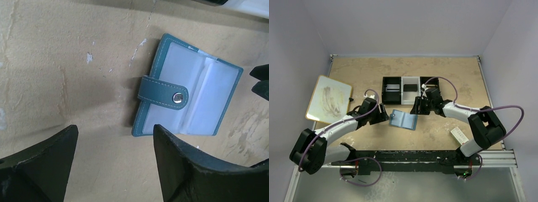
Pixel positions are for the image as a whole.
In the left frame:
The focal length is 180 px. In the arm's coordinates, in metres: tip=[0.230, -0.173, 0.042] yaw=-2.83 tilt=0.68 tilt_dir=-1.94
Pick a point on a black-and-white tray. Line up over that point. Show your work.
Black-and-white tray: at (255, 1)
Where the gripper would land: (102, 115)
Offset right in the image ≈ 0.138 m
Offset up in the image ≈ 0.105 m
Image right, in the arm's axes = (cos(yaw), sin(yaw)) = (cos(-2.83), sin(-2.83)) = (-0.952, -0.307)
Image up, in the arm's axes = (-sin(yaw), cos(yaw)) = (0.307, -0.952)
Move = offset right · image right + offset up · image up = 0.138 · (-0.952, -0.307) + 0.105 · (0.307, -0.952) = (-0.099, -0.142) m
New position = tip + move = (0.230, -0.173) + (-0.099, -0.142) = (0.131, -0.315) m
Length of the move = √((-0.099)² + (-0.142)²) = 0.173 m
Lined up to begin with (within 0.02 m)? 0.173 ≥ 0.02, so no
